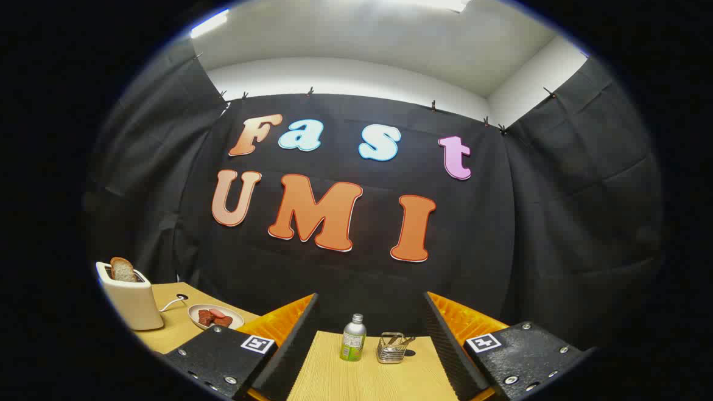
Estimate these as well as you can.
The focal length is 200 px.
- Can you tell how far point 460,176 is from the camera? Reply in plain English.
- Roughly 90.8 cm from the viewpoint.
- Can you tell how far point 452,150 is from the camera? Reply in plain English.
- Roughly 96.3 cm from the viewpoint.
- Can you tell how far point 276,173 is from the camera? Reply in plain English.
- Roughly 92.9 cm from the viewpoint.
